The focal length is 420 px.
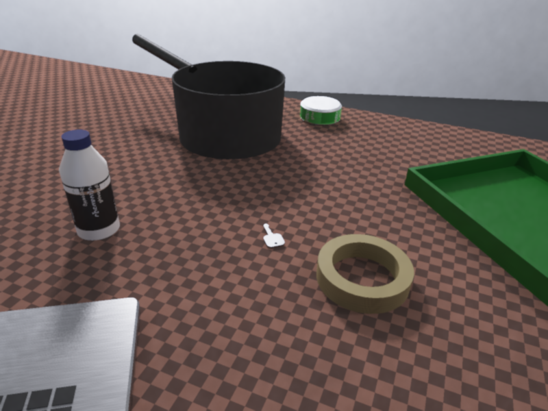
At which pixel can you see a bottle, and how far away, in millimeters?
(88,187), 500 millimeters

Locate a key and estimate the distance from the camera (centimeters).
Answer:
(272, 239), 54.8 centimeters

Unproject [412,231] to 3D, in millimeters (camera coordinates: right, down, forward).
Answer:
(188, 35, 578)

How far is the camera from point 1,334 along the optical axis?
40.2 centimetres

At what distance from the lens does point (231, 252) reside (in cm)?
53.0

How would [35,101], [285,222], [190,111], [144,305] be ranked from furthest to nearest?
[35,101], [190,111], [285,222], [144,305]

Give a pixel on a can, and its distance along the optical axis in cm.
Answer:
(320, 111), 84.9 cm

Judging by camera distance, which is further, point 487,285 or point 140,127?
point 140,127

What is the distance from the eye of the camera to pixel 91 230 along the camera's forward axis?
1.747 feet

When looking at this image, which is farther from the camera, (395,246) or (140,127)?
(140,127)

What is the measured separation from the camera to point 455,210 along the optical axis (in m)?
0.581

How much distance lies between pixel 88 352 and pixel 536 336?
0.441m

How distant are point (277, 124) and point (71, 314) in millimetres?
469

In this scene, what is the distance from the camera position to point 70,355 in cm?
38.5

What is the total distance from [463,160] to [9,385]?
2.187 ft

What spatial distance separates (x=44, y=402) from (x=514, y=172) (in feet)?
2.413

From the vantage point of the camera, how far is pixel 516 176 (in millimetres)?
710

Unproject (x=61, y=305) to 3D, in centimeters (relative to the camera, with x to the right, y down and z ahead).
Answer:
(-22.5, 10.6, 45.0)

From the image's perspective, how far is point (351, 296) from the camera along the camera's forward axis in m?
0.446

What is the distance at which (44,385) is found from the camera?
1.180ft
